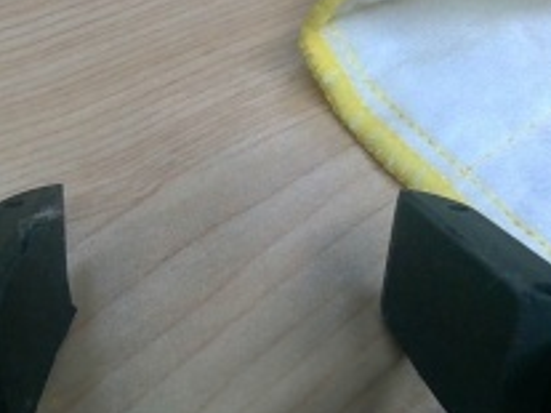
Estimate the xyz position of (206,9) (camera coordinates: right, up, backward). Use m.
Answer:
(-0.017, 0.049, -0.143)

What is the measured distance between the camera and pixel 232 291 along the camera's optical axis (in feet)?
0.351

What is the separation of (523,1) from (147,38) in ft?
0.290

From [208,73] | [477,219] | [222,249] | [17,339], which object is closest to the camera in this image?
[17,339]

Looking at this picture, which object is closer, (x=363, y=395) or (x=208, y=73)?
(x=363, y=395)

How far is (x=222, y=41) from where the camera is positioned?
0.454 feet

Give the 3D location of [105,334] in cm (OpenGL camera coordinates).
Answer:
(-3.0, -2.3, -9.9)

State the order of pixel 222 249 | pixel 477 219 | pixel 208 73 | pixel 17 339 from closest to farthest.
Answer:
pixel 17 339, pixel 477 219, pixel 222 249, pixel 208 73

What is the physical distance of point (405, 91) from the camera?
0.132m

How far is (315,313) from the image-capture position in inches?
4.25

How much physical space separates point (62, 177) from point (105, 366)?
40 millimetres

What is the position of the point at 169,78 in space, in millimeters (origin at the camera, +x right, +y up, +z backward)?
(-24, 29, -130)

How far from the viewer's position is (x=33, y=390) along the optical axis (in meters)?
0.071

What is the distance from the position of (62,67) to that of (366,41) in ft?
0.228

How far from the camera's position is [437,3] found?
5.78 inches

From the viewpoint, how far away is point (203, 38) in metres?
0.138

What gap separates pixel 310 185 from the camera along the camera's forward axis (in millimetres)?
122

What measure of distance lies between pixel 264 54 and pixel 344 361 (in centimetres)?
7.3

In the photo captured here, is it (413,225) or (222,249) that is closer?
(413,225)

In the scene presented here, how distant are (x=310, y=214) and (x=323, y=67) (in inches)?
1.35

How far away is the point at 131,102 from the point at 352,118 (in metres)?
0.048

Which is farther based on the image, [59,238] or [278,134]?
[278,134]

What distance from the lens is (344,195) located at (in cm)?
12.1
